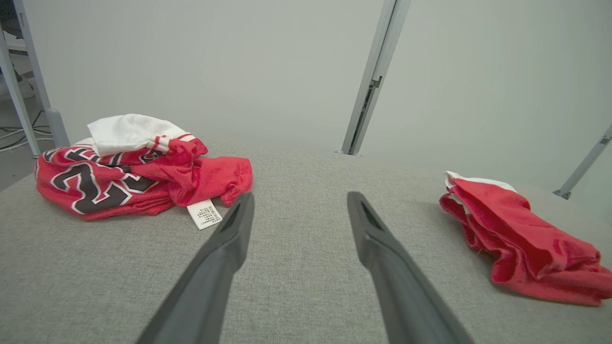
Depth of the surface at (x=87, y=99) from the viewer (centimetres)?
around 71.9 centimetres

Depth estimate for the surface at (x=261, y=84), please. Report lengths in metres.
around 0.724 metres

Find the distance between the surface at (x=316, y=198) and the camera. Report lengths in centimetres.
around 31.3 centimetres

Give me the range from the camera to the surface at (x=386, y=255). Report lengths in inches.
around 2.9 inches

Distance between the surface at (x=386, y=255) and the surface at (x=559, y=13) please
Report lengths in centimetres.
around 108.4 centimetres

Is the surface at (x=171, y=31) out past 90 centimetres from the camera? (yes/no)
no

